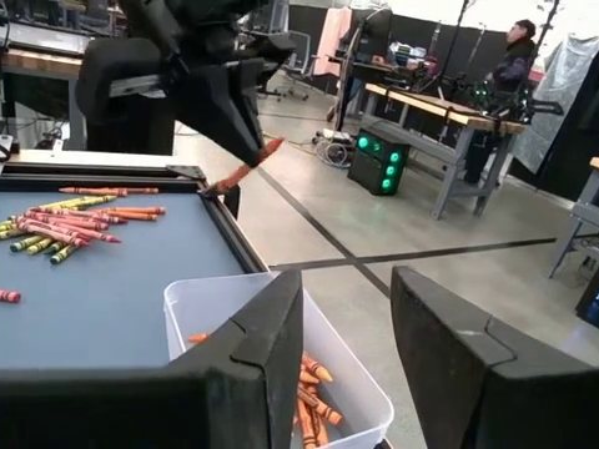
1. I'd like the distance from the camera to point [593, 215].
234.8 centimetres.
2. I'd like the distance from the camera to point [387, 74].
354.6 centimetres.
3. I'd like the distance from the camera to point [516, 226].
343.6 centimetres.
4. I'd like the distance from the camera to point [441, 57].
374.3 centimetres.
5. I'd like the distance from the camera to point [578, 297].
246.3 centimetres.
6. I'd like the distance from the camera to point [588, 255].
262.5 centimetres.
